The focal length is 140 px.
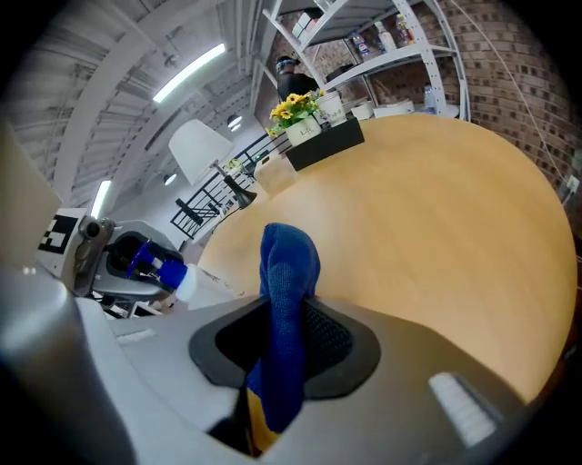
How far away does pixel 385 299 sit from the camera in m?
0.11

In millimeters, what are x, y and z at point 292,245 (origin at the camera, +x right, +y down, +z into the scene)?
(3, 14, 107)

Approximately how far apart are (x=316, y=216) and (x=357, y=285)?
14.8cm

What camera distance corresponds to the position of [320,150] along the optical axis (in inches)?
15.78

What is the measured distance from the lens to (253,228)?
368 millimetres

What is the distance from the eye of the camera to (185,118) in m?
2.38

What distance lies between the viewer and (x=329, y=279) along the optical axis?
161 millimetres

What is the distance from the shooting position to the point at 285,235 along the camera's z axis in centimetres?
10.8

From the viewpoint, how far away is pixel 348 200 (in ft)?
0.76

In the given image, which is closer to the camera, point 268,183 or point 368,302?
point 368,302

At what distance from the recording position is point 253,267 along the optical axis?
25.8 centimetres

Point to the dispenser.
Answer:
[162,272]

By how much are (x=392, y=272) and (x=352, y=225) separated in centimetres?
8.9

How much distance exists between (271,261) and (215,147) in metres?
0.44

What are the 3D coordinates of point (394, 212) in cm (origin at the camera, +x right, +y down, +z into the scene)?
(14.8, -2.2, 16.4)

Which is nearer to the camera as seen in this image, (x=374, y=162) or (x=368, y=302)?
(x=368, y=302)

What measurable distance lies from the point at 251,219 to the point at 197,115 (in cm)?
439.6

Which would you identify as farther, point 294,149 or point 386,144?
point 294,149
